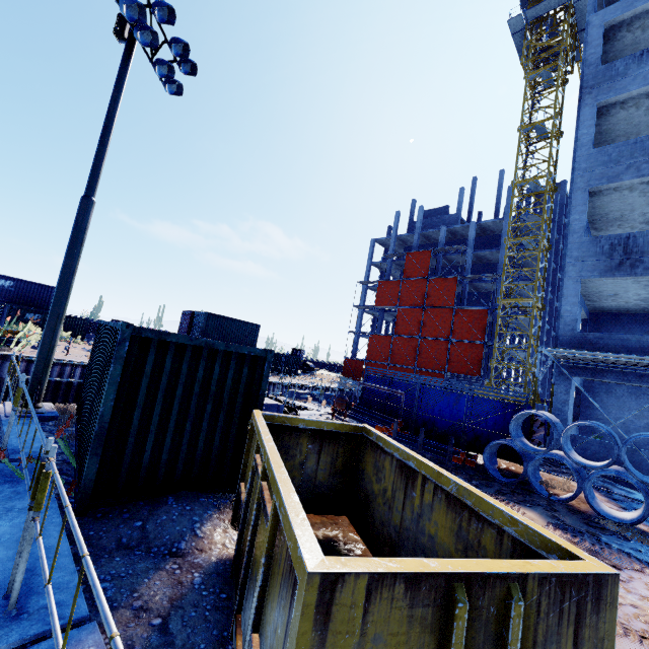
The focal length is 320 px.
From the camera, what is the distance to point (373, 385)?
52.0 feet

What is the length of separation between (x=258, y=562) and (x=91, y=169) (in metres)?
10.4

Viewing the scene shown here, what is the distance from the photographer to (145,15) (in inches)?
329

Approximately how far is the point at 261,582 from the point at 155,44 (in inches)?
494

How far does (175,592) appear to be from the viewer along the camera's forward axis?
3312 millimetres

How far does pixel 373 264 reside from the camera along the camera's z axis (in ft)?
173

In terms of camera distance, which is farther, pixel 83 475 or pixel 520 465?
pixel 520 465

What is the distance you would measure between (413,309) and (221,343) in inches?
1586

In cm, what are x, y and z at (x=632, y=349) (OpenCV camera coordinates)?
(1122, 91, 1183)

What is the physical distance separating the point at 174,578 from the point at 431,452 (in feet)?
31.0

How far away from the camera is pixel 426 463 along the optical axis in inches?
139

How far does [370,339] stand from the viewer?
47.1 meters

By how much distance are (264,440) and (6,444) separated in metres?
5.47

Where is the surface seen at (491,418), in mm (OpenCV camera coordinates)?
(5948, 3345, 11570)

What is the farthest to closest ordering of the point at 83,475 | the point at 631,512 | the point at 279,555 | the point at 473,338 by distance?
the point at 473,338 > the point at 631,512 > the point at 83,475 > the point at 279,555

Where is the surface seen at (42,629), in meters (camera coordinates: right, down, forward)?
(-2.32, 2.51, 2.67)

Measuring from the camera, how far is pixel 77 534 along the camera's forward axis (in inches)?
76.5

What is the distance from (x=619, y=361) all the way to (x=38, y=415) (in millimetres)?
17057

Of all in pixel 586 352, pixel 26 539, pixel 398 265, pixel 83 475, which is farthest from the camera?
pixel 398 265

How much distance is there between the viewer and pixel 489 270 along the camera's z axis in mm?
43594

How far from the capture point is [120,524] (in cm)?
421

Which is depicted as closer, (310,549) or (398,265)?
(310,549)
